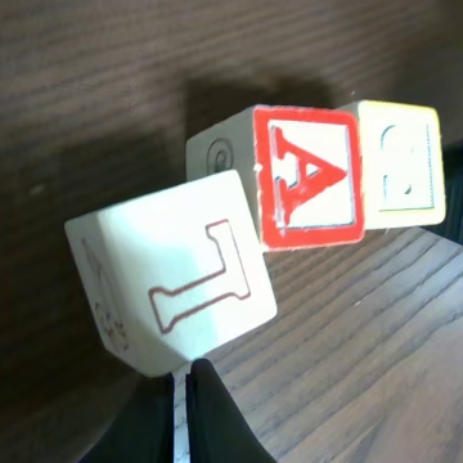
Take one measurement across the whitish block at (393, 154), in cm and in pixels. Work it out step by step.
Real size ~ 3.1 cm
Edge pixels: (389, 103), (400, 226)
Size in the image = sqrt((400 - 389)**2 + (226 - 103)**2) = 123 px
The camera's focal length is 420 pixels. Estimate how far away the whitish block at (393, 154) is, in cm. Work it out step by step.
Depth = focal length * real size / size in the image = 420 * 3.1 / 123 = 10.6 cm
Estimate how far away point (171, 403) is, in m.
0.077
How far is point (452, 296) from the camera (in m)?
0.160
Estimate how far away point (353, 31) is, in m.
0.142
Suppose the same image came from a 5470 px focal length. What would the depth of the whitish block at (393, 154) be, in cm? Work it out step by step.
Depth = focal length * real size / size in the image = 5470 * 3.1 / 123 = 137.9 cm
